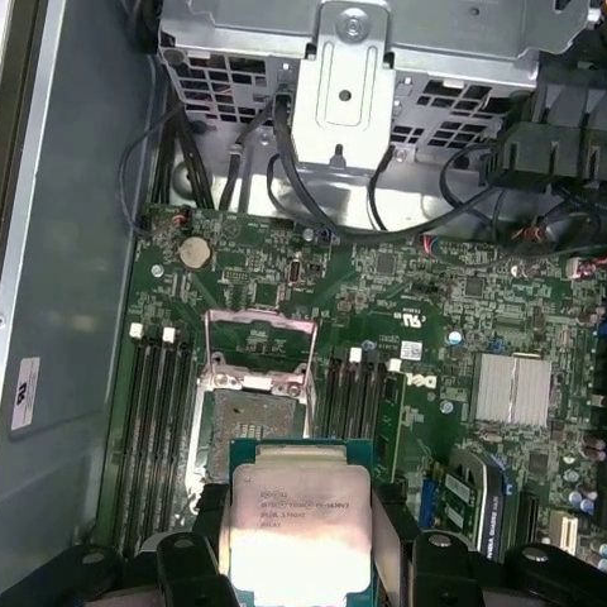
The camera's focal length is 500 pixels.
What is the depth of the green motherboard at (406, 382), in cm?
31.8
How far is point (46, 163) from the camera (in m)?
0.19
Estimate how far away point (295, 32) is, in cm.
25.1
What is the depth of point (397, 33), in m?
0.25
